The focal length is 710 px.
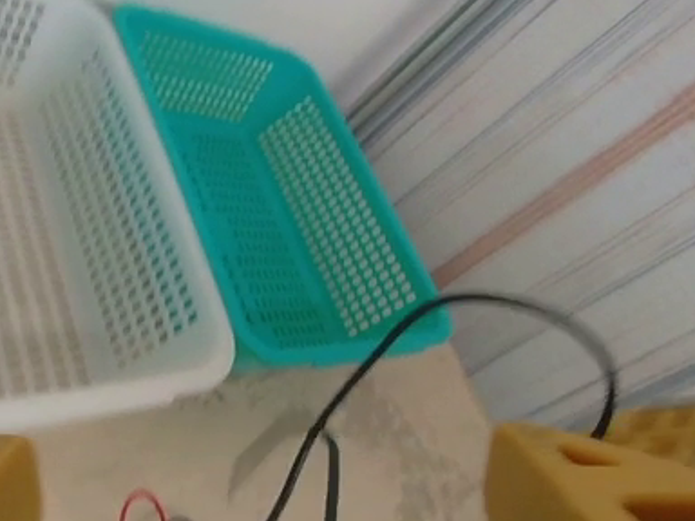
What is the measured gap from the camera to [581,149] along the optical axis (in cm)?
83.2

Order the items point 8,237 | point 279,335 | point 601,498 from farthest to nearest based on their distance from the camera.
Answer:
1. point 279,335
2. point 8,237
3. point 601,498

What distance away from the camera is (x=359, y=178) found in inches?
28.23

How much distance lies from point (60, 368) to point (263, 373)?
0.191 m

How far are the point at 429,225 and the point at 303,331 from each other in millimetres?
334

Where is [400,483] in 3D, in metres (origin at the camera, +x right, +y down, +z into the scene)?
(0.046, 0.199, 0.662)

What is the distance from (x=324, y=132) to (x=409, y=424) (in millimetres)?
306

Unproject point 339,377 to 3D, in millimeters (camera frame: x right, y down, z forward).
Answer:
(-9, 109, 683)

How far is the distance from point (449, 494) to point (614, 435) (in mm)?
469

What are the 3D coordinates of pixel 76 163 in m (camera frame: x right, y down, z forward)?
(-0.214, -0.076, 0.533)

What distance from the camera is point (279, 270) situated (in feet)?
2.291

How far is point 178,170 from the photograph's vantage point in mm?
507

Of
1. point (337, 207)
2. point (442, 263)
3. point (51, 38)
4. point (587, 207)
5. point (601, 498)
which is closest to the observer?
point (601, 498)

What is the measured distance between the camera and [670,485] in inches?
3.15

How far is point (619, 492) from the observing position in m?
0.078

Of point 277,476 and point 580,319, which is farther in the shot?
point 580,319

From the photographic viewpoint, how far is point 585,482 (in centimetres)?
8.0

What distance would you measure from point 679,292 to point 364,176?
347 mm

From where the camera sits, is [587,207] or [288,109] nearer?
[288,109]

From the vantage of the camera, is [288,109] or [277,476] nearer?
[277,476]

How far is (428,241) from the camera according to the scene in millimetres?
952

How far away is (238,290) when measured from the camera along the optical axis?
641mm

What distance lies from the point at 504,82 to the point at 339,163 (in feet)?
0.917
